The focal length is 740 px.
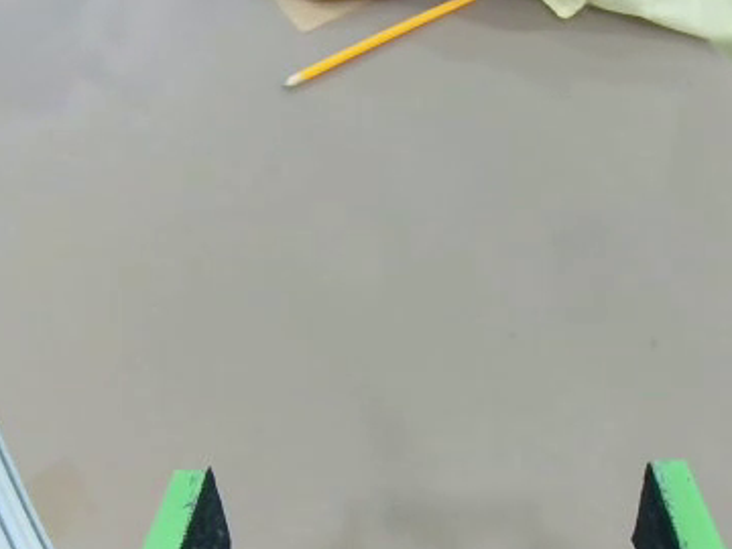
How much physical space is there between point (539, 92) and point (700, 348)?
214 millimetres

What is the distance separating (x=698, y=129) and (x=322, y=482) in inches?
14.06

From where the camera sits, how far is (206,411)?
1.465 ft

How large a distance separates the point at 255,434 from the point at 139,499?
0.085m

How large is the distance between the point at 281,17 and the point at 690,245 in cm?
35.1

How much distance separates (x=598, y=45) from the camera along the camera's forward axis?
52.3 centimetres

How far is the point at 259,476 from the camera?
0.429m

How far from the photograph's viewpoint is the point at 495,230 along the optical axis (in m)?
0.474

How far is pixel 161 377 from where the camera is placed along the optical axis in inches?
17.99

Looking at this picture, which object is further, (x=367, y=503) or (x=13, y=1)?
(x=13, y=1)

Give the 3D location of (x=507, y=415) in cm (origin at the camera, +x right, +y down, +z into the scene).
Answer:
(8.3, 8.5, 43.0)

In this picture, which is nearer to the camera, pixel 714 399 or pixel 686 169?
pixel 714 399

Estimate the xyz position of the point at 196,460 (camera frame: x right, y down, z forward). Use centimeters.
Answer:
(-10.5, 11.3, 43.6)

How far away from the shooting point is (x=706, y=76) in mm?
506

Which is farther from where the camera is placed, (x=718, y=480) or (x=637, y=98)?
(x=637, y=98)

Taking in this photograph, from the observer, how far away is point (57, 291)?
486mm

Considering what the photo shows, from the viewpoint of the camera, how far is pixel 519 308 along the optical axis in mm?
454
